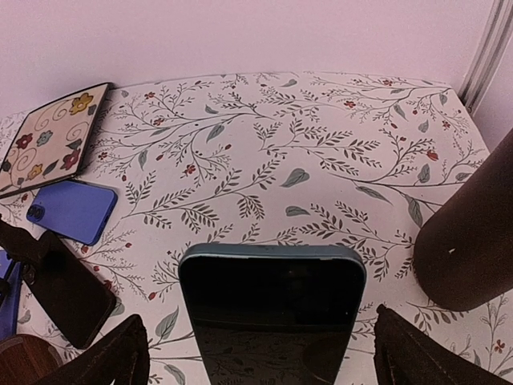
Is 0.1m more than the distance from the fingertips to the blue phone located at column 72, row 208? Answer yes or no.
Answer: no
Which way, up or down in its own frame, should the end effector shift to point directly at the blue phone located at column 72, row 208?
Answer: Move down.
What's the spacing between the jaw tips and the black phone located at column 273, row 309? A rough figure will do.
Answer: Around 1cm to the black phone located at column 273, row 309.
